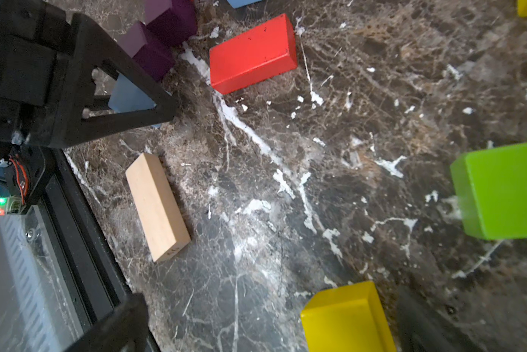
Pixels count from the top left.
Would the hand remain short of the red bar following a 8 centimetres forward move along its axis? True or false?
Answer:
True.
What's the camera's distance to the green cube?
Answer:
The camera is 8.5 centimetres from the green cube.
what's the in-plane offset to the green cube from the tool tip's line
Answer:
You'd go 8.5 centimetres to the right and 4.2 centimetres up.
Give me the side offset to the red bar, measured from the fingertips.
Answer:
About 1.4 centimetres to the left, I think.
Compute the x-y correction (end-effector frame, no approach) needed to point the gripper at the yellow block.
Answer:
Correction is 3.1 centimetres to the right and 1.5 centimetres down.
